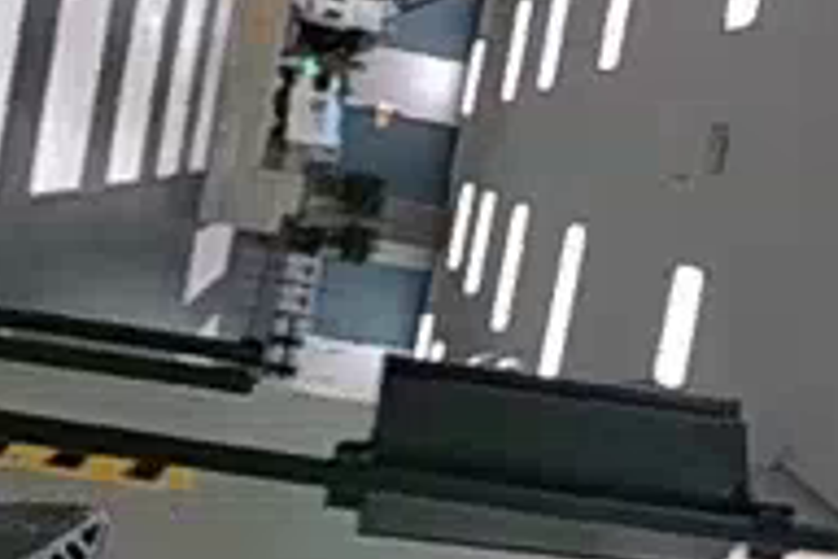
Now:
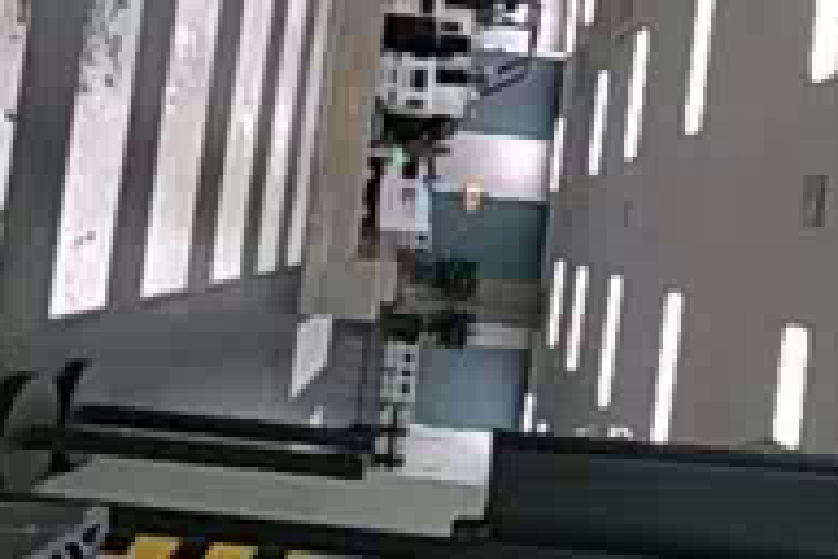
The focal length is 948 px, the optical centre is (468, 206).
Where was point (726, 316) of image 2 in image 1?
[623, 253]
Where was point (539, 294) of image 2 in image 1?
[444, 216]
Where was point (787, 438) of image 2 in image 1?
[670, 377]
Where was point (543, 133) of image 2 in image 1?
[460, 55]
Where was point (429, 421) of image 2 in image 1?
[326, 333]
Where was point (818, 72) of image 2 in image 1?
[734, 19]
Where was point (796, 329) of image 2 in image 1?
[689, 272]
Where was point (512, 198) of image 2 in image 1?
[424, 119]
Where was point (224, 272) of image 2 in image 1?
[122, 174]
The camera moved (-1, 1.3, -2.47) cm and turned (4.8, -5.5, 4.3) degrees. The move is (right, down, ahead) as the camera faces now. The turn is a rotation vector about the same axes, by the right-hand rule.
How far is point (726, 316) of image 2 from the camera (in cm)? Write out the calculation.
Match in image 1: (623, 253)
Lens distortion: small
With the camera's turn undone = (623, 253) rotated by (-4.8, 5.5, -4.3) degrees = (726, 319)
Shift in y = 319 - 316 = 3 px, too small to triangulate
Estimated depth ≈ 545.5 cm
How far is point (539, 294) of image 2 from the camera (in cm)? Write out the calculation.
Match in image 1: (444, 216)
Lens distortion: small
With the camera's turn undone = (444, 216) rotated by (-4.8, 5.5, -4.3) degrees = (539, 294)
Shift in x = 539 - 539 = 0 px, too small to triangulate
Estimated depth ≈ 1243.9 cm
